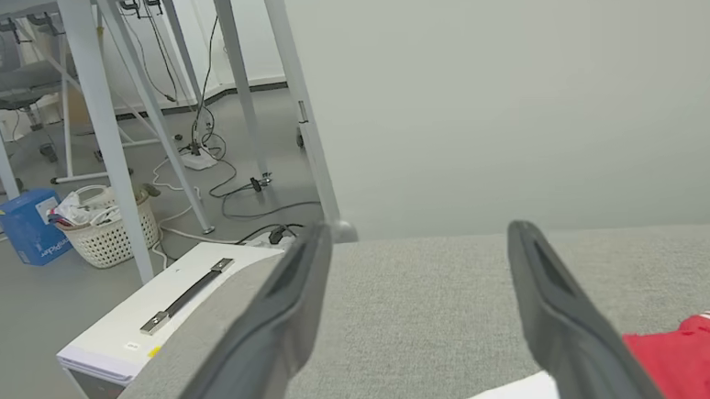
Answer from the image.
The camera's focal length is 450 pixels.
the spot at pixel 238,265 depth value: 860 mm
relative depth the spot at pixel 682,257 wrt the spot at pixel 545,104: -228 mm
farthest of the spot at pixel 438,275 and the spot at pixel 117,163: The spot at pixel 117,163
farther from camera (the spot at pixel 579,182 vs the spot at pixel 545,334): The spot at pixel 579,182
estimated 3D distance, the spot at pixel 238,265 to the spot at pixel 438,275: 561 mm
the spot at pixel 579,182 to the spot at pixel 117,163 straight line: 922 mm
